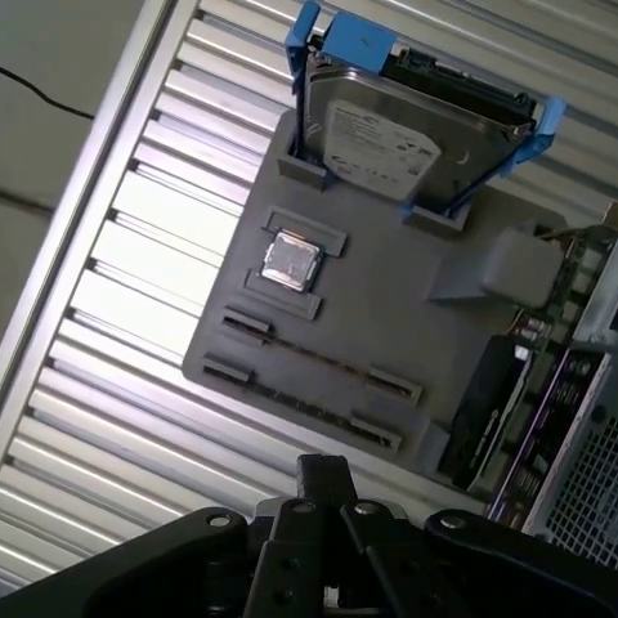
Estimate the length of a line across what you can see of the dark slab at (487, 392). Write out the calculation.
Real span ≈ 9.0 cm
Opposite edges: (451, 477), (512, 337)
Apparent span = √((512 − 451)² + (477 − 337)²) = 153 px
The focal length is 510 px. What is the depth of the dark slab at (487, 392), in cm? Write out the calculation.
Depth = focal length × real span / apparent span = 510 × 9.0 / 153 = 30.0 cm
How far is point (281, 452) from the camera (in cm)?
36.7
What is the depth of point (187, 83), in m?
0.366
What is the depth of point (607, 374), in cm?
30.0
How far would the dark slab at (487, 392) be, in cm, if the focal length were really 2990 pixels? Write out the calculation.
Depth = focal length × real span / apparent span = 2990 × 9.0 / 153 = 175.9 cm
